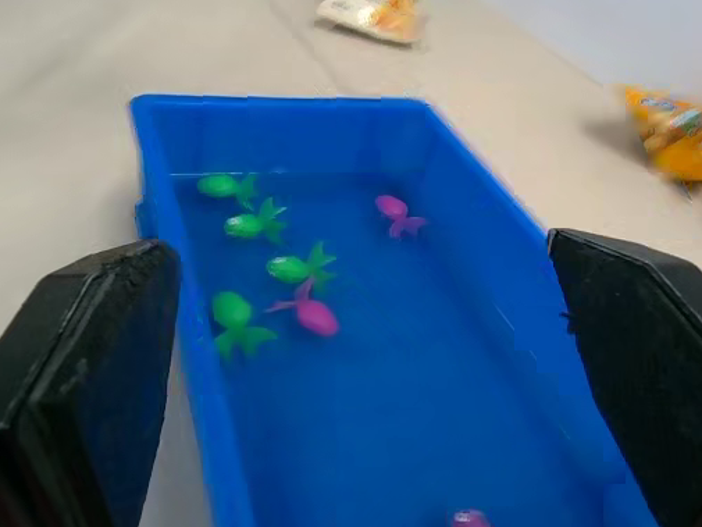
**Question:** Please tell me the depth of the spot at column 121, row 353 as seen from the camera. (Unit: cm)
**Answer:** Approximately 6.9 centimetres.

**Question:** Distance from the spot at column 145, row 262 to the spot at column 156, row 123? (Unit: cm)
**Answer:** Approximately 24.2 centimetres.

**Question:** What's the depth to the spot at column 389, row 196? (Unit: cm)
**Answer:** Approximately 36.6 centimetres.

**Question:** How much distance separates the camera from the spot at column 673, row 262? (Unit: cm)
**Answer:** Approximately 7.5 centimetres.

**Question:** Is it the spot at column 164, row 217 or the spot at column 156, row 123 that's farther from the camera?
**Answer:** The spot at column 156, row 123.

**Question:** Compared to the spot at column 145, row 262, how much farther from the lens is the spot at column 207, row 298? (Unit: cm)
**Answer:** Approximately 18.7 centimetres.

